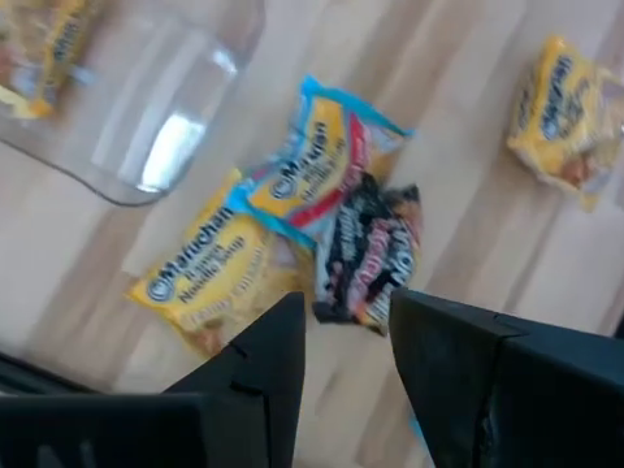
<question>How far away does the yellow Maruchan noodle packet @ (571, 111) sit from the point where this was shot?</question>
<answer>Depth: 0.394 m.</answer>
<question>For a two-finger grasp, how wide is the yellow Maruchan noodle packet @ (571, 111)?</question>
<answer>Around 0.113 m, I'd say.</answer>
